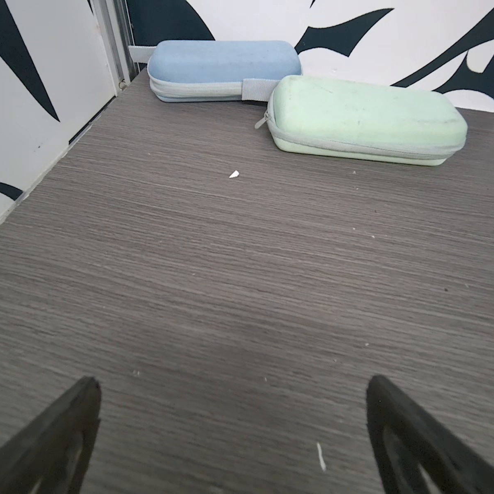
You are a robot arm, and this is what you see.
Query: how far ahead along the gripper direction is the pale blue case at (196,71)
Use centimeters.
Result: roughly 29.3 cm
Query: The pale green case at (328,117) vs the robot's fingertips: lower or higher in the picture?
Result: higher
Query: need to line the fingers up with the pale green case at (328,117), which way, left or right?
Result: right
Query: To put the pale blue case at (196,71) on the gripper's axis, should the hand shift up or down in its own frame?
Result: up
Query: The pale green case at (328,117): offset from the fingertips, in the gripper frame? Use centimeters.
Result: right: 9.6 cm / up: 6.9 cm / forward: 20.6 cm
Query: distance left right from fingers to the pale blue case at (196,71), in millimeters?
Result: left: 27 mm
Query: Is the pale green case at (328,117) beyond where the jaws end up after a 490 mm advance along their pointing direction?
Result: nope
